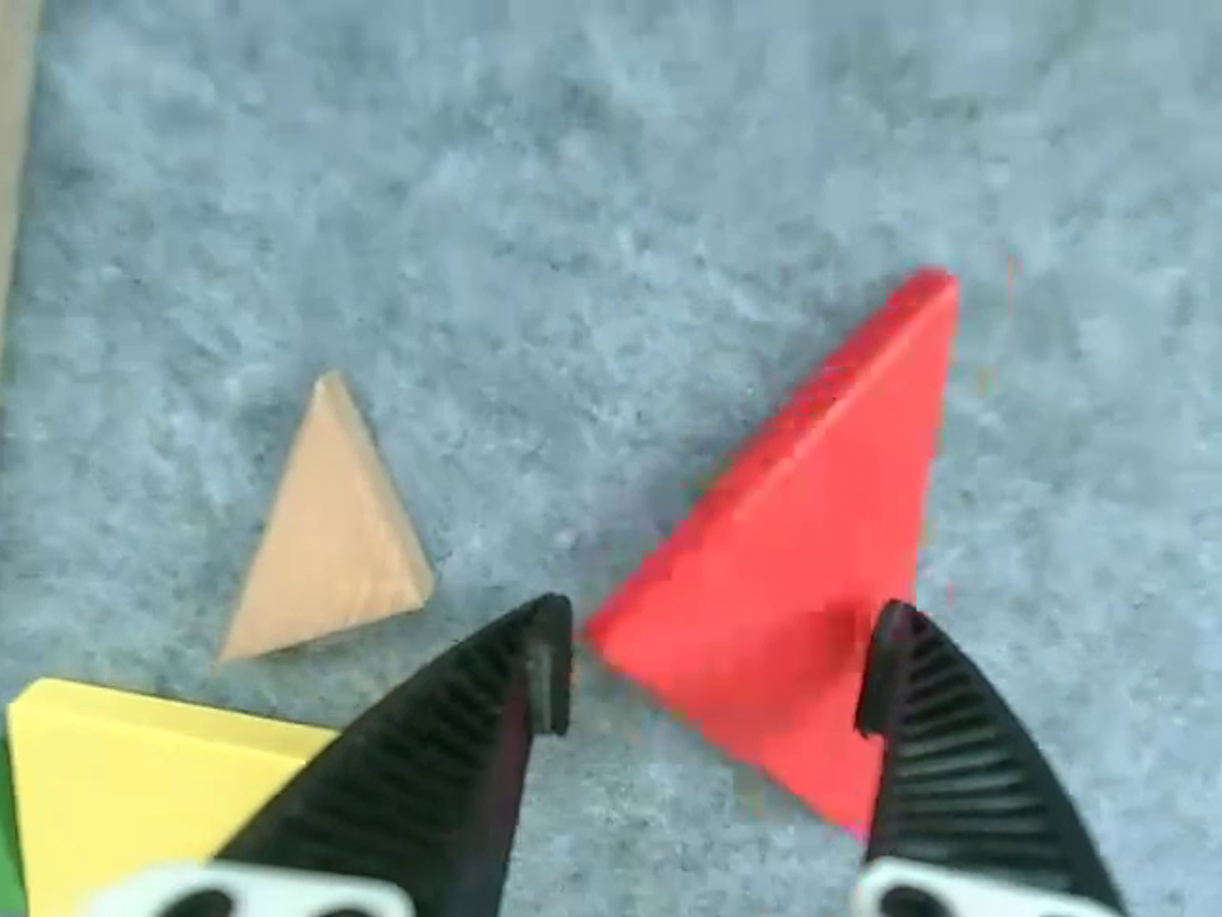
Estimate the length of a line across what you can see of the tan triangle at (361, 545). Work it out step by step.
Real span ≈ 2.4 cm
Edge pixels: (271, 513), (431, 570)
Apparent span = √((431 − 271)² + (570 − 513)²) = 170 px
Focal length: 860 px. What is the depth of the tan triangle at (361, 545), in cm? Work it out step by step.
Distance from the camera = focal length × real span / apparent span = 860 × 2.4 / 170 = 12.1 cm
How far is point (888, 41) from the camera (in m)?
0.102
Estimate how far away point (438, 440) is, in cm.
12.5
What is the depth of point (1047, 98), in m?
0.104
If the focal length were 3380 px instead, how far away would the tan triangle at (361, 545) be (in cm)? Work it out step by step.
Distance from the camera = focal length × real span / apparent span = 3380 × 2.4 / 170 = 47.7 cm
